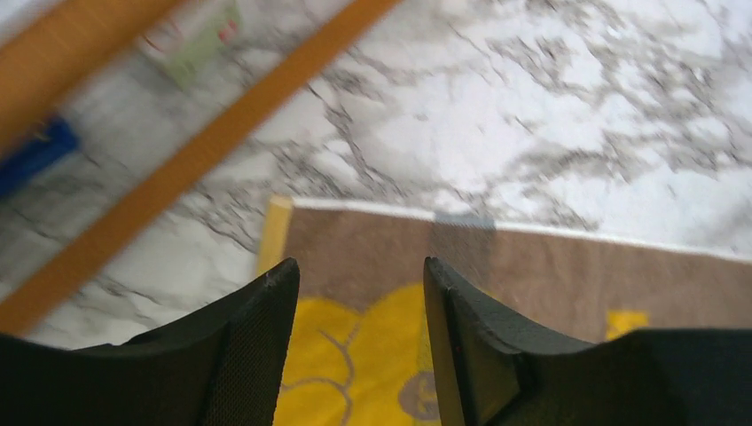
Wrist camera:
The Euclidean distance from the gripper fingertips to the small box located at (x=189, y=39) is 15 cm.
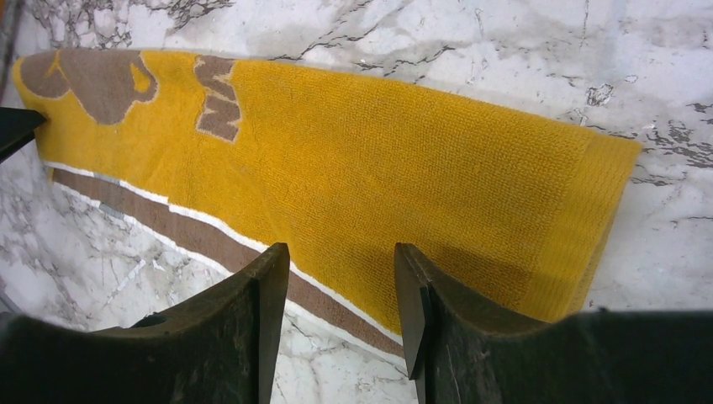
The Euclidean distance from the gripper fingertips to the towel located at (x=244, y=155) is 11 cm.
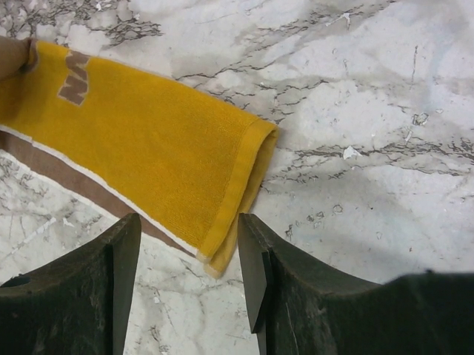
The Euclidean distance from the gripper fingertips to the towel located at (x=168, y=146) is 13 cm.
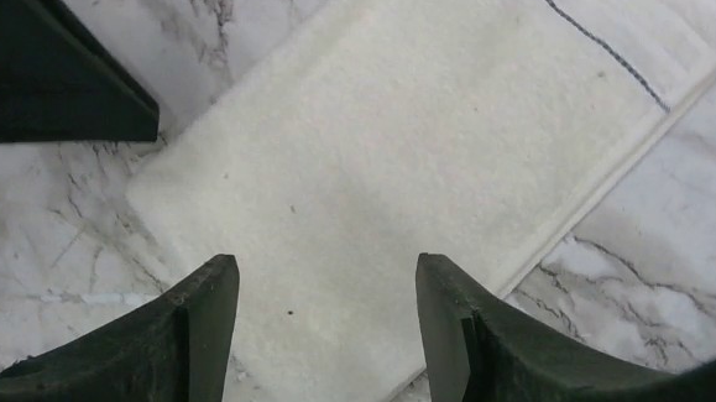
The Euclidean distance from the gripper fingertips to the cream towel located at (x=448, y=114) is 14 cm.
